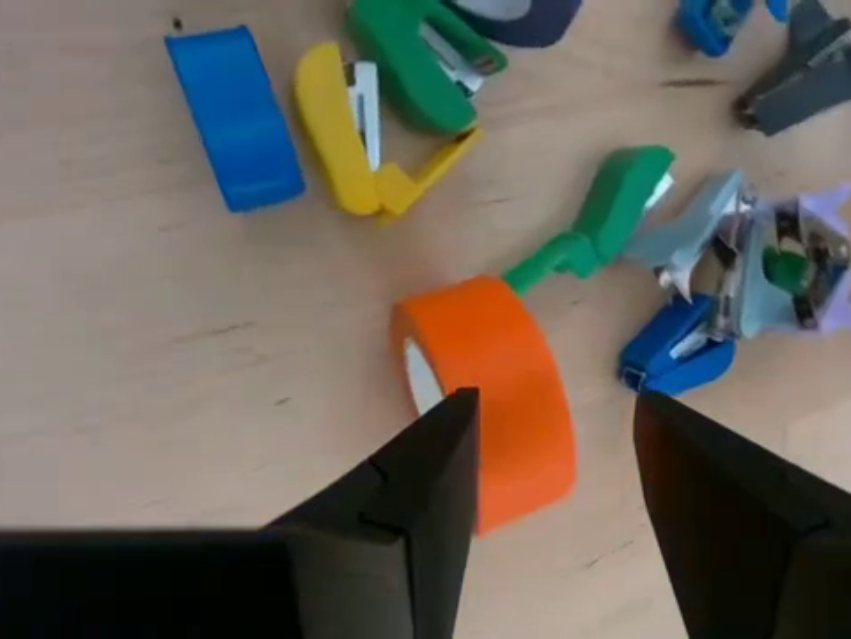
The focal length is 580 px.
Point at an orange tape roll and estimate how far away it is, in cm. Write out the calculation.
Position in the image: (467, 338)
Opposite edges: (443, 290), (540, 506)
Apparent size = √((540 - 443)² + (506 - 290)²) = 237 px
True size ≈ 5.6 cm
Distance = focal length · true size / apparent size = 580 · 5.6 / 237 = 13.7 cm
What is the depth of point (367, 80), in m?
0.14
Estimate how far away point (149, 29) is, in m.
0.13
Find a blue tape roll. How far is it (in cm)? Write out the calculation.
Position in the image: (218, 68)
Opposite edges: (199, 129), (275, 100)
Apparent size = √((275 - 199)² + (129 - 100)²) = 81 px
True size ≈ 1.7 cm
Distance = focal length · true size / apparent size = 580 · 1.7 / 81 = 12.2 cm
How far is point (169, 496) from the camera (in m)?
0.16
